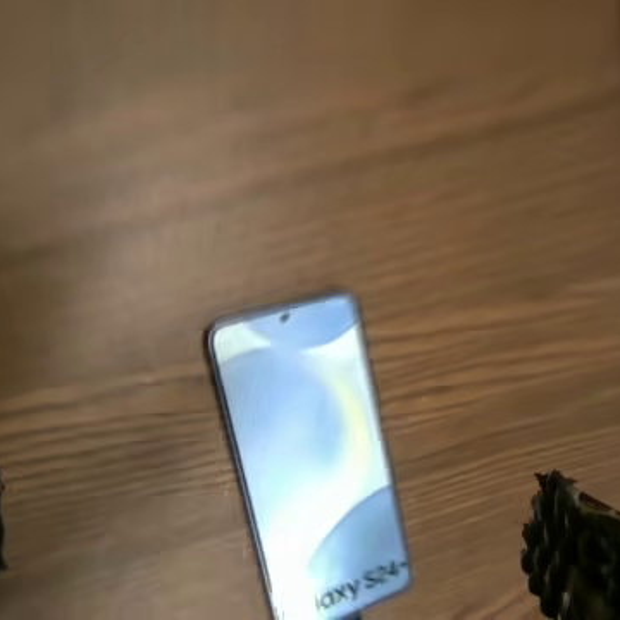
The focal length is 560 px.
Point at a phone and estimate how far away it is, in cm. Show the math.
Position in the image: (288, 350)
Endpoints: (240, 476), (385, 445)
Apparent size = √((385 − 240)² + (476 − 445)²) = 148 px
Physical size ≈ 7.5 cm
Distance from the camera = focal length × physical size / apparent size = 560 × 7.5 / 148 = 28.4 cm
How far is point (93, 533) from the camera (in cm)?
24.1
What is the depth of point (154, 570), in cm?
25.0
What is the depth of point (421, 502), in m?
0.297
